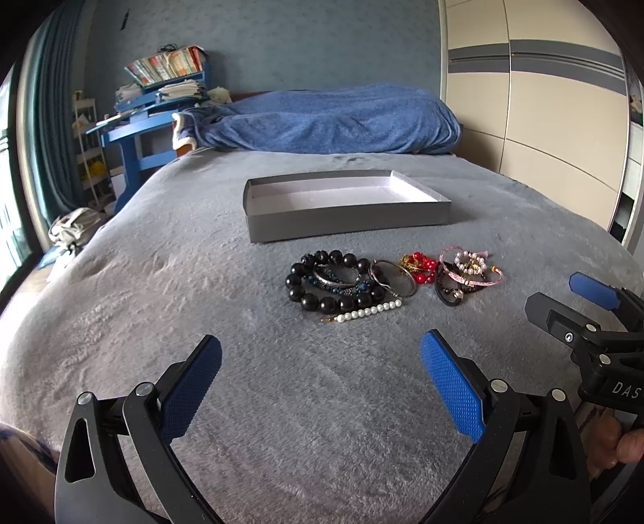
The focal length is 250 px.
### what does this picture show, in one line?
Black grippers with blue pads facing a pile of bracelets and an open grey box on a bed.

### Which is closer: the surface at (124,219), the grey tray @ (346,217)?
the grey tray @ (346,217)

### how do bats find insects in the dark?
Many bats use echolocation, making high-pitched calls and listening for the echoes.

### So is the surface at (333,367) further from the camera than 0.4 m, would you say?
nope

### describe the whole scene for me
A bedroom seen from between two gripper jaws, with a grey cover spread over the bed. A shallow open box and a pile of bracelets sit on the cover, with a bunched blue blanket behind them. A blue desk with books is at the back left and cream cabinets are on the right.

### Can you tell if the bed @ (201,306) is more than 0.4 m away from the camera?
nope

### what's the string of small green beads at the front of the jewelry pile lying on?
Those beads are white; they're on the grey cover.

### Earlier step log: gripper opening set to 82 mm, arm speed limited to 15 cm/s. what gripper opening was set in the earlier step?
The gripper opening was set to 82 mm.

